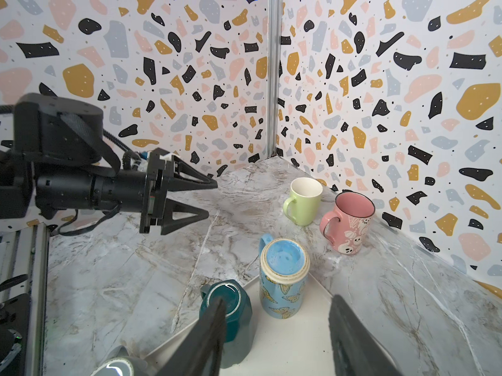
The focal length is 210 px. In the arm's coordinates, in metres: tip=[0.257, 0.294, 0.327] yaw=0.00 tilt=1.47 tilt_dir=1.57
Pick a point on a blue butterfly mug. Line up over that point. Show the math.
Blue butterfly mug: pixel (283, 276)
Where the gripper would land: below the image
Error right in the image ≈ 0.019 m
Error up in the image ≈ 0.151 m
Image right, in the arm's axes = (cos(yaw), sin(yaw)) = (cos(0.00), sin(0.00)) = (1.000, 0.000)
Image up, in the arm's axes = (-sin(yaw), cos(yaw)) = (0.000, 1.000)
Move = error right × image right + error up × image up = 0.019 × (1.000, 0.000) + 0.151 × (0.000, 1.000) = (0.019, 0.151) m
New position = tip + move = (0.257, 0.294) + (0.019, 0.151) = (0.276, 0.445) m
Length of the move = √(0.019² + 0.151²) = 0.152 m
Lined up before moving (within 0.02 m)? 0.152 ≥ 0.02, so no
